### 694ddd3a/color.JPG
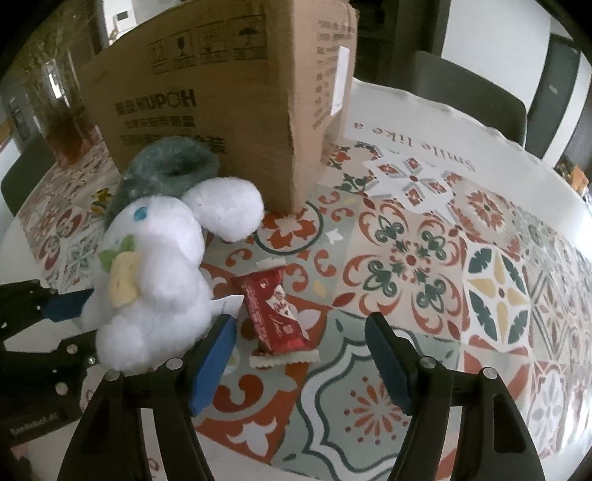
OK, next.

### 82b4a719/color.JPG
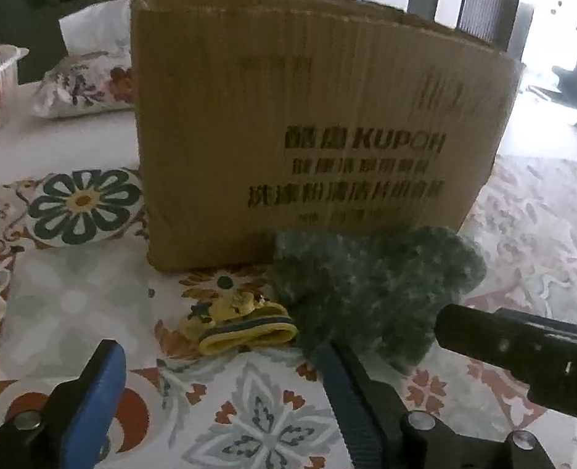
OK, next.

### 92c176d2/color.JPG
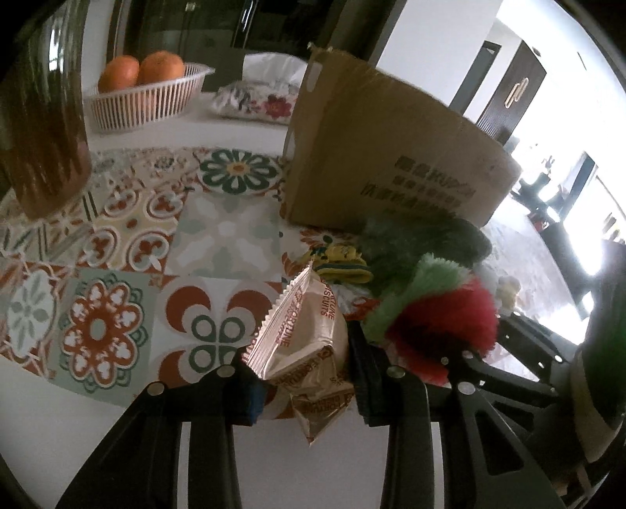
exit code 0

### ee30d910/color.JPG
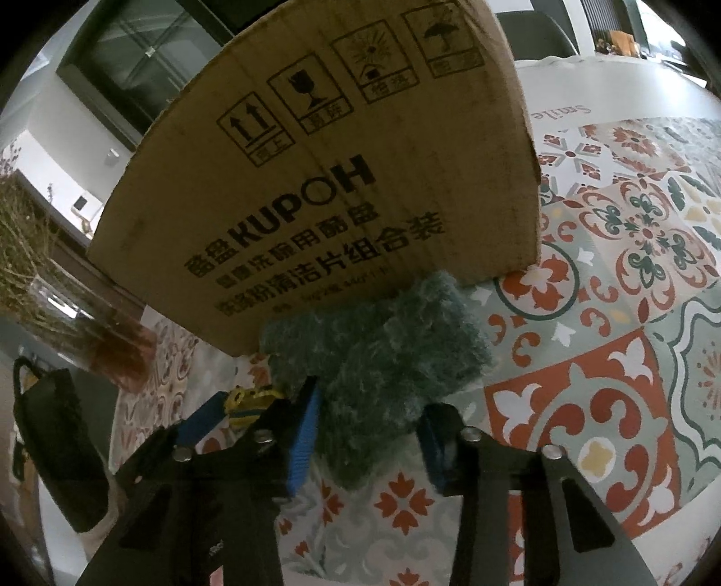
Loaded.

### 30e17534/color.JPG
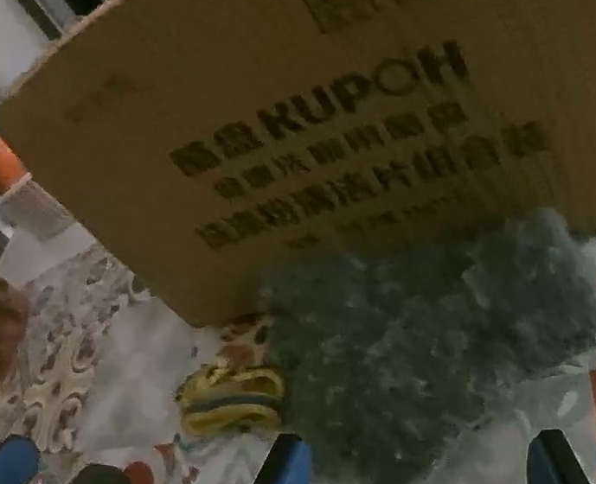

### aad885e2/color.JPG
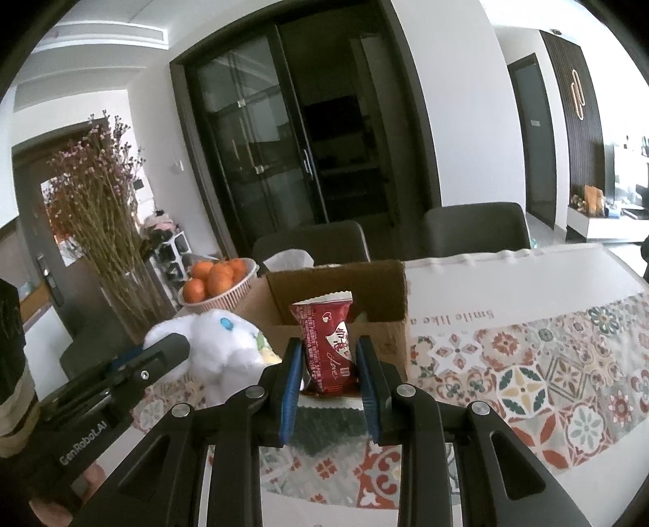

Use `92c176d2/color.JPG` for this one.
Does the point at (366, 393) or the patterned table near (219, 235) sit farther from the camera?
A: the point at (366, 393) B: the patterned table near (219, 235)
B
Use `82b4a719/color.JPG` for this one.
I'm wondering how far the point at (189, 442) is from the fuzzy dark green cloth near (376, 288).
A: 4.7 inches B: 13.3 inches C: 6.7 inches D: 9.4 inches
A
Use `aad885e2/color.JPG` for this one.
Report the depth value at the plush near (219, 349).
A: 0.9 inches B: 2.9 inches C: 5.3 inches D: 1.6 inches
C
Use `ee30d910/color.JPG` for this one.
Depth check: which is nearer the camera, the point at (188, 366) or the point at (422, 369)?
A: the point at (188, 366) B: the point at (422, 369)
B
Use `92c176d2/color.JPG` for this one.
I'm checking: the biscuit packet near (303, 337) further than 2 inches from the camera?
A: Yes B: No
A
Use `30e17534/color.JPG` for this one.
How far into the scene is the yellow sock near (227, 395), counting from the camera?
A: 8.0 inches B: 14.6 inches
A
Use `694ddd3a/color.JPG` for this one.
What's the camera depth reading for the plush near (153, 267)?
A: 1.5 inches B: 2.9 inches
B
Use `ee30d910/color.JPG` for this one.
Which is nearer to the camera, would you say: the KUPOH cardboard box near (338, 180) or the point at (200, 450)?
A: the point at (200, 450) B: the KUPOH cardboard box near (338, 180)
B
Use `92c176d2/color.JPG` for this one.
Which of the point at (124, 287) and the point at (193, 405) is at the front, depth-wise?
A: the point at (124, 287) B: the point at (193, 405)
B
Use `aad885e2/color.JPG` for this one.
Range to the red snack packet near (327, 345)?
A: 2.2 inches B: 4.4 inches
B
